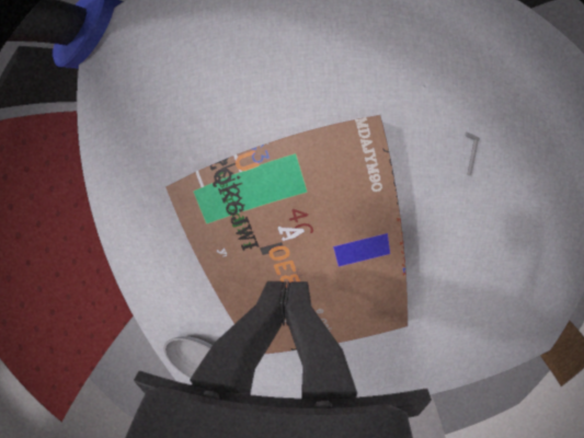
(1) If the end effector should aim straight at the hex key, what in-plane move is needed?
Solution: 13.6 cm to the right and 8.4 cm up should do it.
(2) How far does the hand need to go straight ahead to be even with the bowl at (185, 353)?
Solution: 5.2 cm more.
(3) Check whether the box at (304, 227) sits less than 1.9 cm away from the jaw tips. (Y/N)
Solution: N.
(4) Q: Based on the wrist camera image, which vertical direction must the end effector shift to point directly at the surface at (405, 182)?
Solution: Up, in the camera frame.
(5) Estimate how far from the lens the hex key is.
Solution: I'd estimate 13.2 cm.
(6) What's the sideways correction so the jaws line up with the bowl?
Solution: 14.3 cm to the left, approximately.
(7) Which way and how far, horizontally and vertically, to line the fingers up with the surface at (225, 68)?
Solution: Shift it 4.7 cm to the left and 13.6 cm up.
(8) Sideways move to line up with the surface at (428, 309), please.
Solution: 12.9 cm to the right to line up with the surface at (428, 309).
